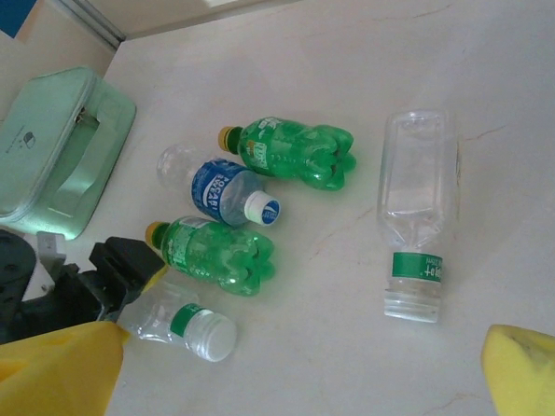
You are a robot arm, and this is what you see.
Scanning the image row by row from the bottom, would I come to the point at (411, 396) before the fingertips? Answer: Yes.
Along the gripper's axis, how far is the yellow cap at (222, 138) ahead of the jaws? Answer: Around 337 millimetres forward.
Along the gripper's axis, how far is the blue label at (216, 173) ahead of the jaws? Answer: Around 276 millimetres forward.
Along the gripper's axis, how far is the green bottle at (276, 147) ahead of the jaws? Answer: Around 270 millimetres forward.
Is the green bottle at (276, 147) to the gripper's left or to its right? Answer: That's left.
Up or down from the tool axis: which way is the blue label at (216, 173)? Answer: Move the gripper down.
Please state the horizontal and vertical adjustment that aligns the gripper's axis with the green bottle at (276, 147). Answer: Move 23 millimetres left and 31 millimetres down.
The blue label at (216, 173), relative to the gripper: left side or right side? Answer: Left.
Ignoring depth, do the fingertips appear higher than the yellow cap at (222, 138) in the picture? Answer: No.
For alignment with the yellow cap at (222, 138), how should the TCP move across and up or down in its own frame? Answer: You'd move 89 millimetres left and 41 millimetres down.
